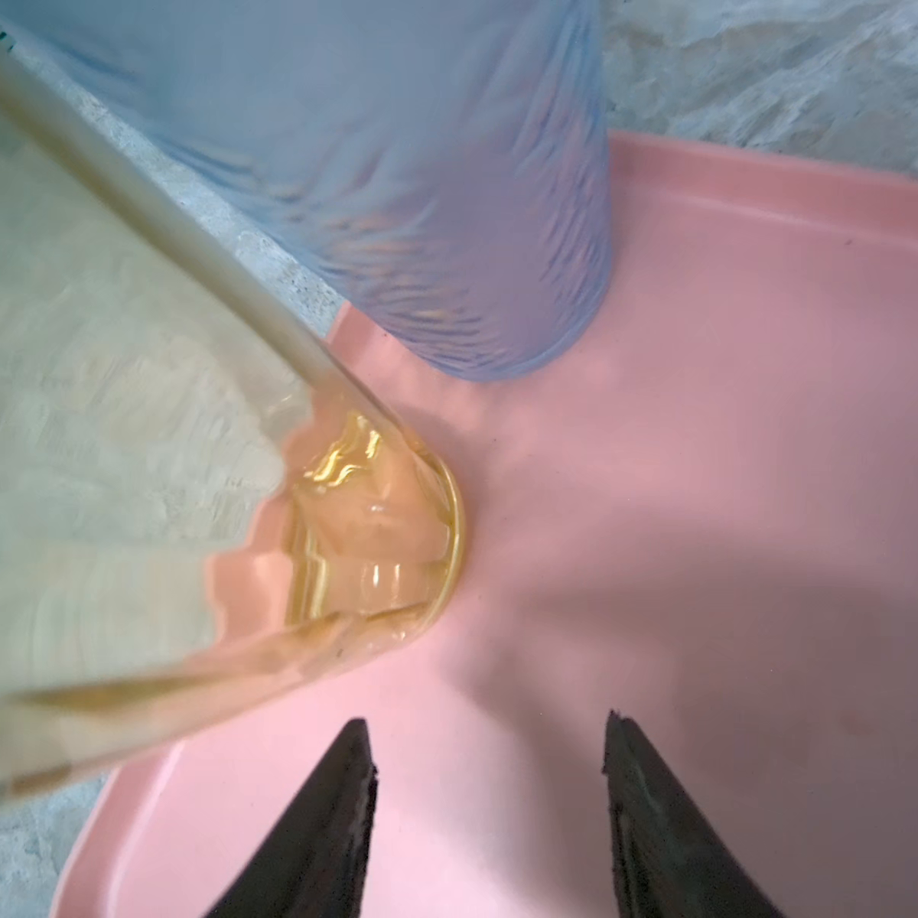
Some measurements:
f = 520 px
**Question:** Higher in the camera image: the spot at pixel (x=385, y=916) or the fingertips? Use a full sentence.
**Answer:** In the camera image, the fingertips appear higher than the spot at pixel (x=385, y=916).

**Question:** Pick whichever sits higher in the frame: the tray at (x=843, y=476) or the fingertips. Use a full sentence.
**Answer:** The tray at (x=843, y=476) is higher in the frame.

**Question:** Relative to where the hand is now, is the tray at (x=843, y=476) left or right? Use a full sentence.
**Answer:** With respect to the fingers, the tray at (x=843, y=476) is located on the right.

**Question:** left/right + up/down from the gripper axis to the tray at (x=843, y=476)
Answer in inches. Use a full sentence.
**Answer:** In gripper coordinates, pointing the fingers straight at the tray at (x=843, y=476) calls for a shift of 3.2 in to the right and 1.3 in up.

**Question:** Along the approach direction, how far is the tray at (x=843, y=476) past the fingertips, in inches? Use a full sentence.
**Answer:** Along the gripper's pointing direction, the tray at (x=843, y=476) lies ahead of the fingertips by 1.6 in.

